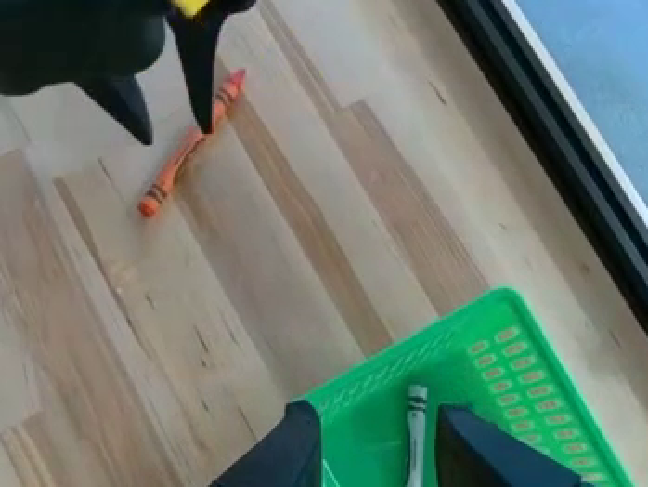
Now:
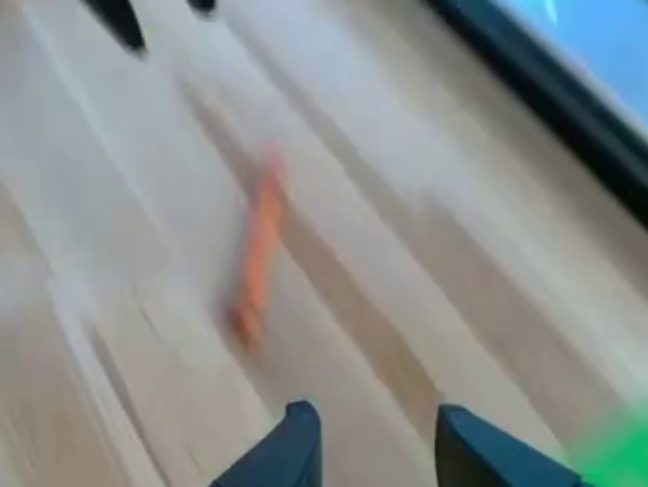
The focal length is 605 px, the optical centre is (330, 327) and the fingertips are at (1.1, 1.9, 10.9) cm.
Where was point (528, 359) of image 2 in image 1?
[424, 251]
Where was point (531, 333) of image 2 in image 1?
[429, 228]
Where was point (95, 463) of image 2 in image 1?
[67, 295]
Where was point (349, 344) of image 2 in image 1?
[278, 214]
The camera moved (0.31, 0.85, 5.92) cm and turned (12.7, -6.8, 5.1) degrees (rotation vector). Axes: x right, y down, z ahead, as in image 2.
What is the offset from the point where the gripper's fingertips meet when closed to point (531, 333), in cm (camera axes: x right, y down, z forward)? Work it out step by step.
Same point in image 1: (429, 228)
Lens distortion: small
Corrected for the turn = (429, 228) rotated by (-12.7, 6.8, -5.1) degrees = (499, 350)
Disparity in x = 499 - 531 = -32 px
Pixels from centre = 499 - 330 = 169 px
Depth = (focal length * move right - pixels from centre * move ahead) / disparity = (605 * 0.31 - 169 * 5.92) / (-32) = (187.55 - 1000.48) / (-32) = -812.93 / (-32) = 25.4 cm
Right of the camera = (x - centre x) * depth / focal length = (531 - 330) * 25.4 / 605 = 8.4 cm
Down from the camera = (y - centre y) * depth / focal length = (333 - 327) * 25.4 / 605 = 0.3 cm
From the fingertips = (right, down, depth) - fingertips = (8.4, 0.3, 25.4) - (1.1, 1.9, 10.9) = (7.3, -1.6, 14.5) cm
Between the fingers? no
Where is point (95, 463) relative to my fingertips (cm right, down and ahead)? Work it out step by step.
Same point in image 1: (67, 295)
Lens distortion: small
Corrected for the turn = (67, 295) rotated by (-12.7, 6.8, -5.1) degrees = (149, 449)
Disparity in x = 149 - 95 = 54 px
Pixels from centre = 149 - 330 = -181 px
Depth = (focal length * move right - pixels from centre * move ahead) / disparity = (605 * 0.31 - (-181) * 5.92) / 54 = (187.55 - (-1071.52)) / 54 = 1259.07 / 54 = 23.3 cm
Right of the camera = (x - centre x) * depth / focal length = (95 - 330) * 23.3 / 605 = -9.1 cm
Down from the camera = (y - centre y) * depth / focal length = (463 - 327) * 23.3 / 605 = 5.2 cm
From the fingertips = (right, down, depth) - fingertips = (-9.1, 5.2, 23.3) - (1.1, 1.9, 10.9) = (-10.2, 3.3, 12.4) cm
Between the fingers? no
